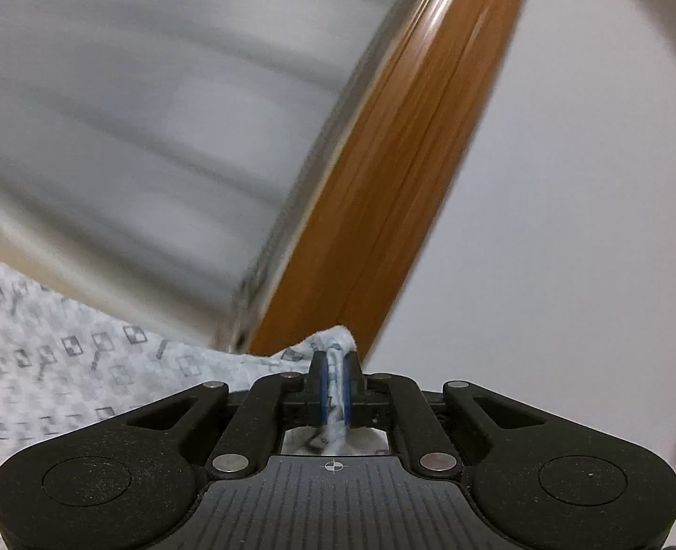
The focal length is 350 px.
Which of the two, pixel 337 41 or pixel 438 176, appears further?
pixel 337 41

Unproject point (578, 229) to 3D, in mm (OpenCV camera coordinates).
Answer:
(205, -39, 251)

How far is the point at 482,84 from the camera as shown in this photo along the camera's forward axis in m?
0.233

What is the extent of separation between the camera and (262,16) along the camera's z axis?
0.291 meters

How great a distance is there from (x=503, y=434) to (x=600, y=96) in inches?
13.90

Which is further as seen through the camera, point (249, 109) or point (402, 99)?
point (249, 109)

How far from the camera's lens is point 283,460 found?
0.065m

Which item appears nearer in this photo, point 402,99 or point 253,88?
point 402,99

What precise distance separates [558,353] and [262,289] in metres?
0.249

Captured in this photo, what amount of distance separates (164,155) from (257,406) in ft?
0.991

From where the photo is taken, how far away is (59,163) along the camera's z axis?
0.293m

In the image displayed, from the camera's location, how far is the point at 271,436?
7.4 centimetres

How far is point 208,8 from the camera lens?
0.945ft

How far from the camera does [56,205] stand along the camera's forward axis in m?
0.315

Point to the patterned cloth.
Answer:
(44, 352)

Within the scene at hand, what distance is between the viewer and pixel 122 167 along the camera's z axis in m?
0.301

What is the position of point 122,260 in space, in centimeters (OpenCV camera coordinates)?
(-23.1, -1.6, 33.4)
